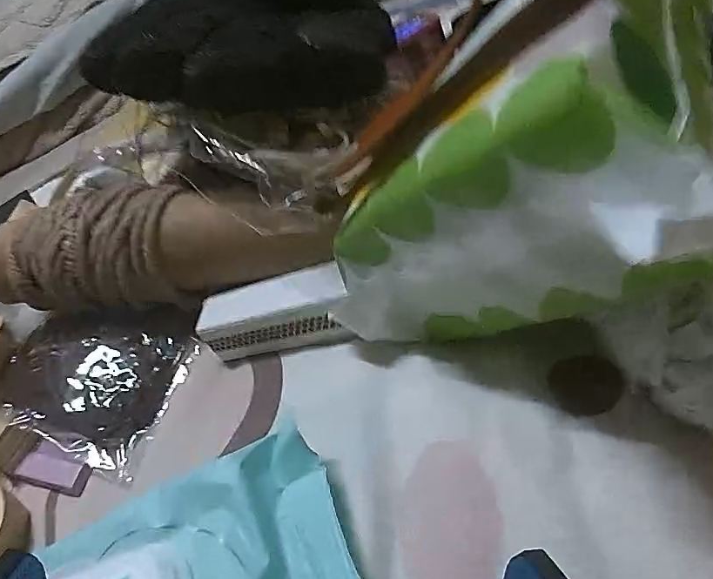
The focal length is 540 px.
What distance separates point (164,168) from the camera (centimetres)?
approx. 22.5cm
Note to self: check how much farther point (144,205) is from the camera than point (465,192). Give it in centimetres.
approx. 8.8cm
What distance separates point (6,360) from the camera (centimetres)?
approx. 22.4cm
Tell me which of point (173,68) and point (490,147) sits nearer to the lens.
point (490,147)
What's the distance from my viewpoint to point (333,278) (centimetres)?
approx. 18.2cm
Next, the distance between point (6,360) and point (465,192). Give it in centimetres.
approx. 23.0cm
